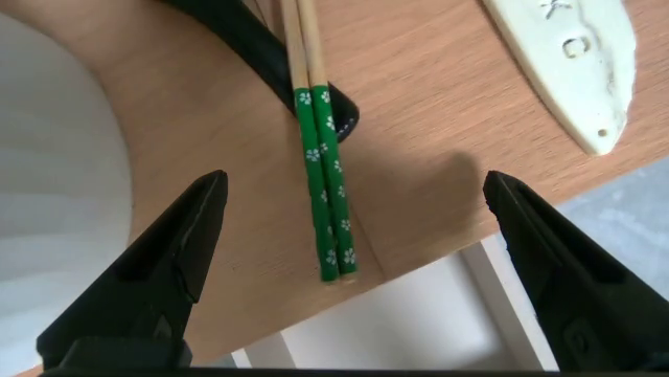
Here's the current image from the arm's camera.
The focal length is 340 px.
The distance of the black utensil at pixel x=261, y=63 from the spot at x=32, y=220 is about one hundred five millimetres.
Relative to the camera, the spot at x=315, y=113 is deeper than the spot at x=32, y=220 by forty-two millimetres.
Seen from the camera, the spot at x=179, y=122 lies at a depth of one hundred seventy millimetres.
The camera's distance to the black utensil at pixel x=261, y=63 comes out to one hundred fifty-nine millimetres.
The spot at x=166, y=60 lies at roughly one hundred sixty-eight millimetres from the camera.
Along the camera's viewing axis, the spot at x=419, y=237 is one hundred sixty-seven millimetres out.
Relative to the camera, the spot at x=471, y=88 sits at a depth of one hundred sixty-four millimetres.
The actual distance between the spot at x=315, y=113 and the spot at x=389, y=140 is close to forty millimetres.
